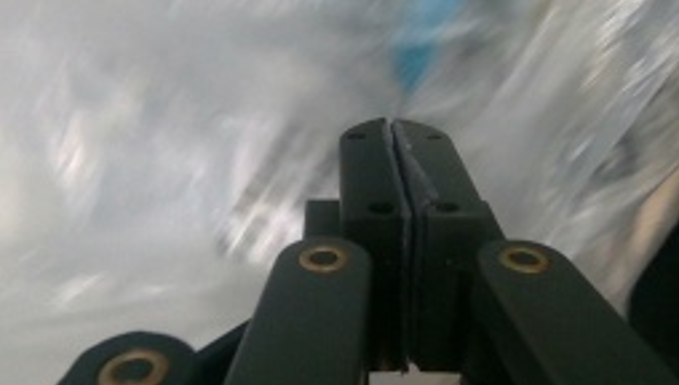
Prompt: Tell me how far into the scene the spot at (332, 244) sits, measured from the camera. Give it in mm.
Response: 80 mm

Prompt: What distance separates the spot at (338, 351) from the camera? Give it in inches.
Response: 2.4 in

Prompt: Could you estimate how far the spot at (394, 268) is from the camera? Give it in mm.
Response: 86 mm

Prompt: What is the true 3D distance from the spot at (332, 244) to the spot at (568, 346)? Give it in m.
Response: 0.033 m

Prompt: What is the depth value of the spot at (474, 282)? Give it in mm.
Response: 76 mm

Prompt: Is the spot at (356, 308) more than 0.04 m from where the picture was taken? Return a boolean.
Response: True

